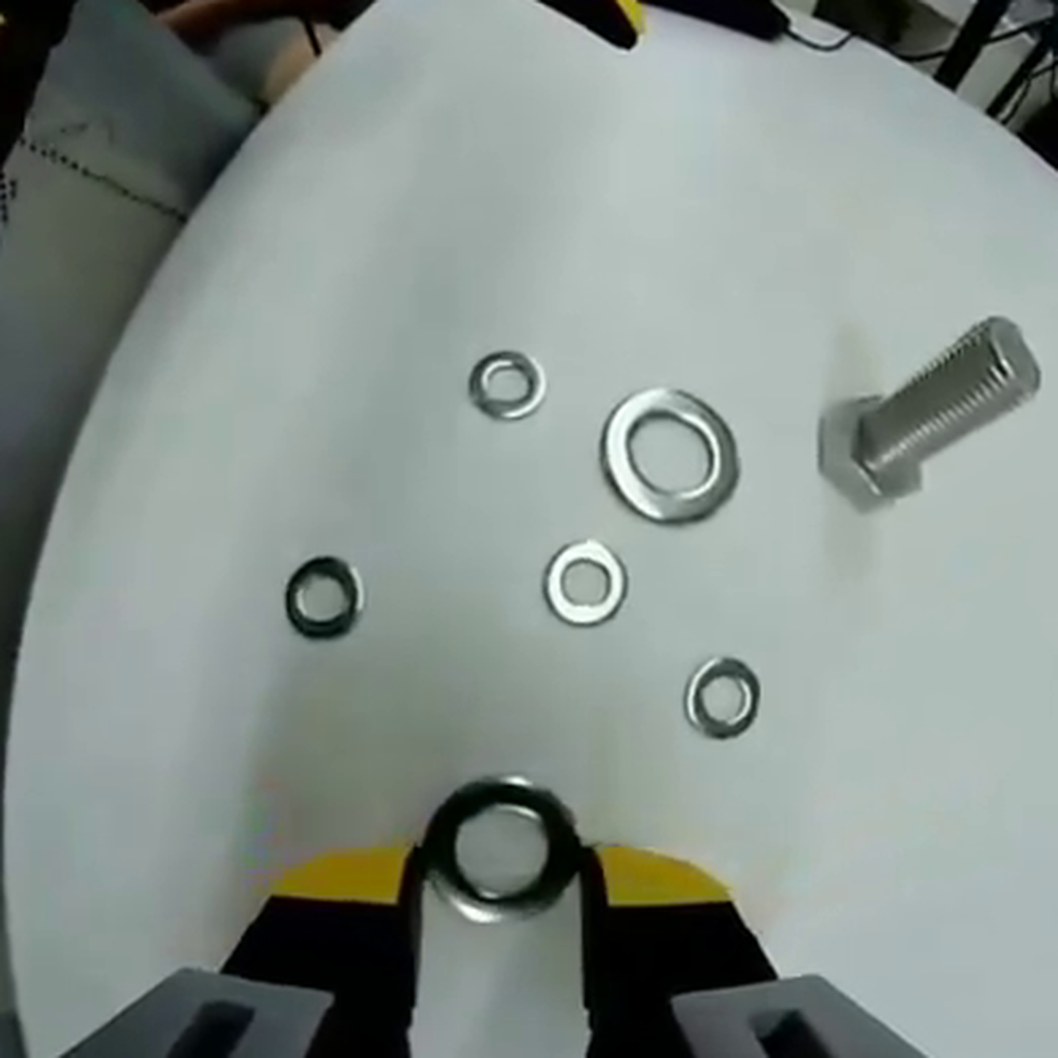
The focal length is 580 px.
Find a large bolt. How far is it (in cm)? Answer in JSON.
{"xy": [875, 439], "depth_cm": 11.3}
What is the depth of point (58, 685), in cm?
13.0
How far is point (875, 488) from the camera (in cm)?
11.9
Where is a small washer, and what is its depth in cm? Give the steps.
Location: (585, 553)
Opposite edges: (556, 555), (614, 612)
Size in the image = sqrt((614 - 556)**2 + (612 - 555)**2) = 81 px
True size ~ 1.9 cm
Depth = focal length * true size / size in the image = 580 * 1.9 / 81 = 13.6 cm
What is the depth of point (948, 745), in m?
0.121
